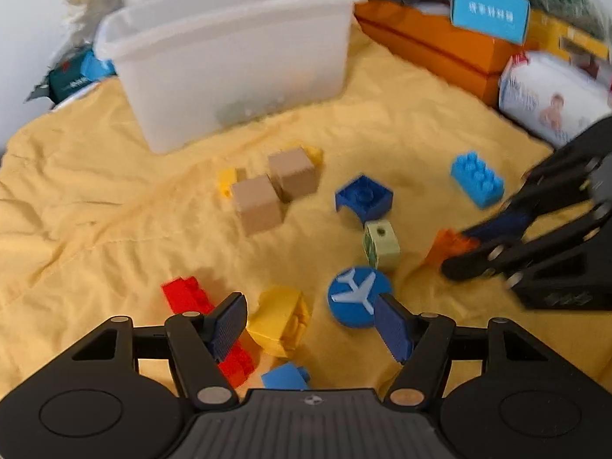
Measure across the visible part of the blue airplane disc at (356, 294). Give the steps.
True size ≈ 3.9 cm
Opposite edges: (341, 324), (372, 267)
Apparent size = √((372 - 341)² + (324 - 267)²) = 65 px
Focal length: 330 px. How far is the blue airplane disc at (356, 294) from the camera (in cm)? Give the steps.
Depth = focal length × true size / apparent size = 330 × 3.9 / 65 = 19.8 cm
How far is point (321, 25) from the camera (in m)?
0.281
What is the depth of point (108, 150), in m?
0.312
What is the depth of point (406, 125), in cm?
30.9
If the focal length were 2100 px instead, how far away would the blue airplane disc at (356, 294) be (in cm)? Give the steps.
Depth = focal length × true size / apparent size = 2100 × 3.9 / 65 = 126.0 cm
